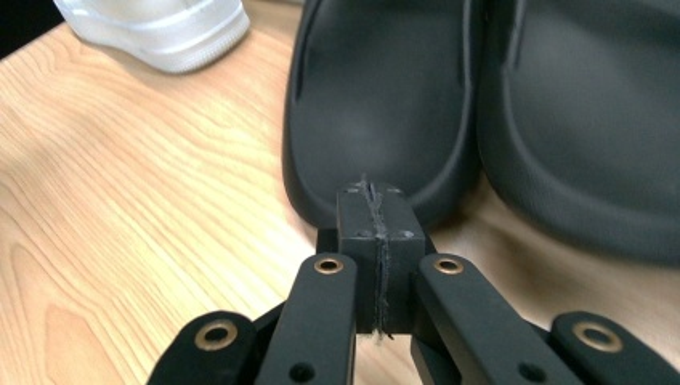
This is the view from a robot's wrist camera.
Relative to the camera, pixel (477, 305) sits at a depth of 6.0 centimeters.
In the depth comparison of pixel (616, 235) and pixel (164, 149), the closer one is pixel (616, 235).
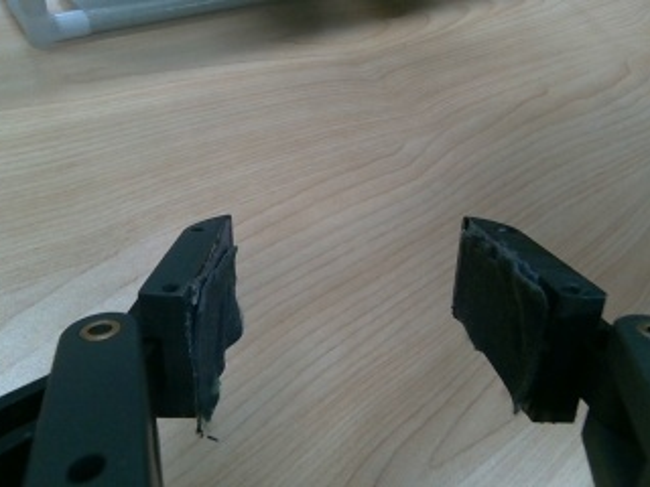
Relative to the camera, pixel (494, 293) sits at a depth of 9.1 centimeters.
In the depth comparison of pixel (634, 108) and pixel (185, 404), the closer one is pixel (185, 404).
